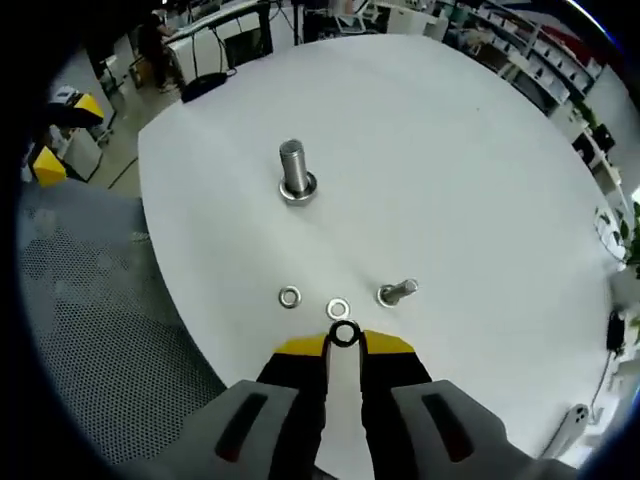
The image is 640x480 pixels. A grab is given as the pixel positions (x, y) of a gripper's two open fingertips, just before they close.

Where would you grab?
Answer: [[272, 178], [318, 168]]

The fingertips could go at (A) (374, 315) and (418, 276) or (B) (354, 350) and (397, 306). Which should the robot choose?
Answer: A

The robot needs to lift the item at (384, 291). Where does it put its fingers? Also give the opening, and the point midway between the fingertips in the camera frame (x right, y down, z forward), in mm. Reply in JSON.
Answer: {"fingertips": [[371, 321], [418, 267]], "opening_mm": 54, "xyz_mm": [43, 38, 144]}

